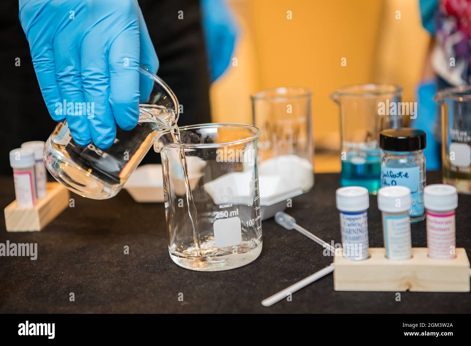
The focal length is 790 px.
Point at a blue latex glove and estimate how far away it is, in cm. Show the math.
Position in the image: (428, 122)
Opposite edges: (424, 81), (433, 169)
Apparent size = √((433 - 424)² + (169 - 81)²) = 88 px
Real size ≈ 12.2 cm
Distance = focal length · real size / apparent size = 790 · 12.2 / 88 = 109.5 cm
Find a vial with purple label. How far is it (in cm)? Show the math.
Position in the image: (354, 221)
Opposite edges: (351, 186), (357, 259)
Apparent size = √((357 - 351)² + (259 - 186)²) = 73 px
Real size ≈ 5.1 cm
Distance = focal length · real size / apparent size = 790 · 5.1 / 73 = 55.2 cm
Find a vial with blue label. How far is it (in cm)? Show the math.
Position in the image: (405, 165)
Opposite edges: (397, 129), (418, 221)
Apparent size = √((418 - 397)² + (221 - 129)²) = 94 px
Real size ≈ 7.7 cm
Distance = focal length · real size / apparent size = 790 · 7.7 / 94 = 64.7 cm
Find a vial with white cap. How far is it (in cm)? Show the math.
Position in the image: (440, 220)
Opposite edges: (439, 184), (442, 259)
Apparent size = √((442 - 439)² + (259 - 184)²) = 75 px
Real size ≈ 5.1 cm
Distance = focal length · real size / apparent size = 790 · 5.1 / 75 = 53.7 cm
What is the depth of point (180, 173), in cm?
58.3
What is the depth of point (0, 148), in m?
1.049
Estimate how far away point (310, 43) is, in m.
1.354
